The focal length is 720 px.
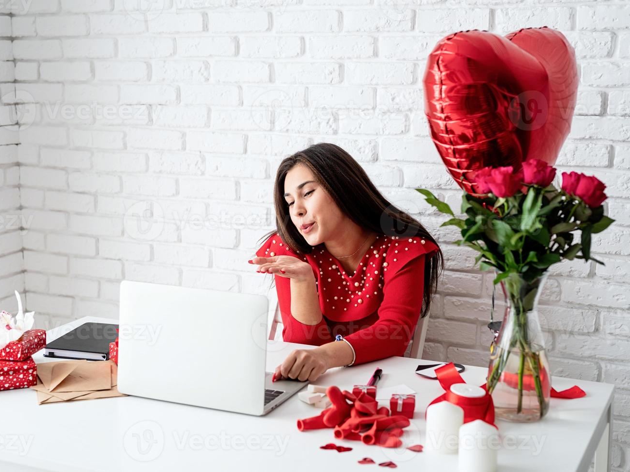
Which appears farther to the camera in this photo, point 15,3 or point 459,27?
point 15,3

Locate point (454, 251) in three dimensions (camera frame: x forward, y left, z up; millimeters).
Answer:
(2196, -425, -46)

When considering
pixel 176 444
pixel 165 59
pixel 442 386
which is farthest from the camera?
pixel 165 59

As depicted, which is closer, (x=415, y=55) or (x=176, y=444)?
(x=176, y=444)

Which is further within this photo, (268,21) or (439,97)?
(268,21)

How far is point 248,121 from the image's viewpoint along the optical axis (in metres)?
2.38

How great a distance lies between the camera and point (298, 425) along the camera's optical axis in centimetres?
128

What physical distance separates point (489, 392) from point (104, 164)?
1781 mm

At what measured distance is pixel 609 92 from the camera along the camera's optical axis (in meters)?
1.95

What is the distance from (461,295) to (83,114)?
1.50 m

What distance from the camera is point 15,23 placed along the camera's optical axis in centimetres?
265

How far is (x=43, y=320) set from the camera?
9.33 feet

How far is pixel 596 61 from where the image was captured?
195 centimetres

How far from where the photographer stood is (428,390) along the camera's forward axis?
1.47 meters

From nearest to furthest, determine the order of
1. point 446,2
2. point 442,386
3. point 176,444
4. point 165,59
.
1. point 176,444
2. point 442,386
3. point 446,2
4. point 165,59

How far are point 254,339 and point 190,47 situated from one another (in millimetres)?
1434

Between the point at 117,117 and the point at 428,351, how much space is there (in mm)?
1363

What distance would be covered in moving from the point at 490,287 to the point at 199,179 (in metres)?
1.05

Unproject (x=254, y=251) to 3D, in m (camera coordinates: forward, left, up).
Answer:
(2.45, 0.21, -0.05)

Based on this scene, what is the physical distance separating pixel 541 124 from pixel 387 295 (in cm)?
71

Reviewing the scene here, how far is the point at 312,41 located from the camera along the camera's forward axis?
88.7 inches

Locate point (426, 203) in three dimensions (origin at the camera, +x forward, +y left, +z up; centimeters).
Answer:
(218, -34, 10)

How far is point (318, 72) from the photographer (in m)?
2.26
